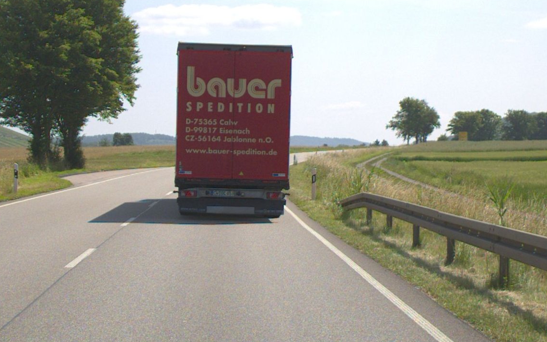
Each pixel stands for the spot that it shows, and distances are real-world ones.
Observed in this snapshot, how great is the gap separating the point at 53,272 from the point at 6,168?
4124 centimetres

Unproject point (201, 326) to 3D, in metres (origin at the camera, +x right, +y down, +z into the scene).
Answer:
(-0.64, 1.35, 14.42)

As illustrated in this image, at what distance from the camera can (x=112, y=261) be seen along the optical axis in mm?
22459

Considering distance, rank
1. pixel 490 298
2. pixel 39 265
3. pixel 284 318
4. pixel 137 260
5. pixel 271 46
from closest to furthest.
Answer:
pixel 284 318 → pixel 490 298 → pixel 39 265 → pixel 137 260 → pixel 271 46

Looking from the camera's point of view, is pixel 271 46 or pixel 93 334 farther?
pixel 271 46

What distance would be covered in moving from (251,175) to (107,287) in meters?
17.7

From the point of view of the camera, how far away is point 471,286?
18.3 m

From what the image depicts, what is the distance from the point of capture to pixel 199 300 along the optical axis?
1688cm

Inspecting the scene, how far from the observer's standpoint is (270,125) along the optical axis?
35.8m

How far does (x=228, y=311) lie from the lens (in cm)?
1575

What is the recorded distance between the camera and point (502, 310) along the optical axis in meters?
15.7

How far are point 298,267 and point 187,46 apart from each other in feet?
47.9

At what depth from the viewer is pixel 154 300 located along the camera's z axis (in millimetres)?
16783

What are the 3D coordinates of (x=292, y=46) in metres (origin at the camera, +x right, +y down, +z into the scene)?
(0.41, -2.70, 35.77)

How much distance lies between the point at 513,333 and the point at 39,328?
4016 mm

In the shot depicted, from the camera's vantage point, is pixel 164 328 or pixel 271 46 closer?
pixel 164 328

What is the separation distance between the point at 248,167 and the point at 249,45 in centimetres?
264

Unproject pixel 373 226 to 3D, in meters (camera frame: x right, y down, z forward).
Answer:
(1.98, 1.09, 32.51)

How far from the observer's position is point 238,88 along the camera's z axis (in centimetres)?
3576

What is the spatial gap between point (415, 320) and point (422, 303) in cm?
180

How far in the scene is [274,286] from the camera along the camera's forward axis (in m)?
18.8

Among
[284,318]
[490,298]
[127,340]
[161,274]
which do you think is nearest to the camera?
[127,340]

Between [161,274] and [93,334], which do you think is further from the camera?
[161,274]
